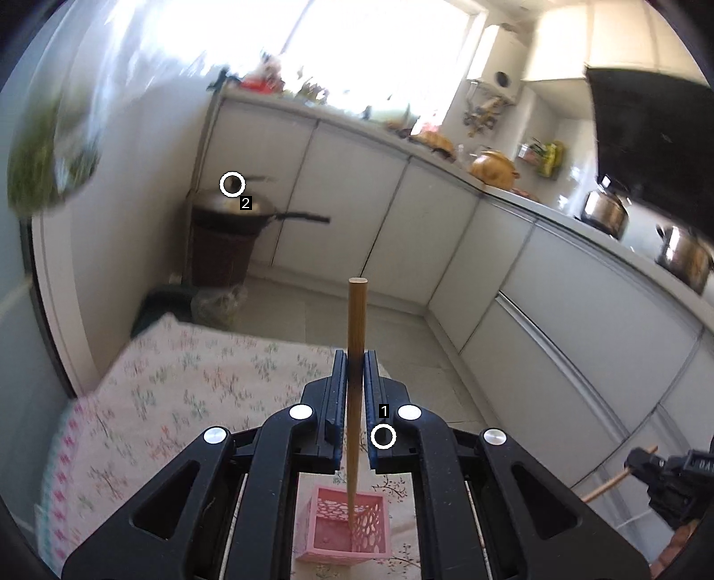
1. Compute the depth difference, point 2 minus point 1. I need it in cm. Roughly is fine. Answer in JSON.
{"value_cm": 73}
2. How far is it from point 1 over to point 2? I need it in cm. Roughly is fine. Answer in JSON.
{"value_cm": 94}
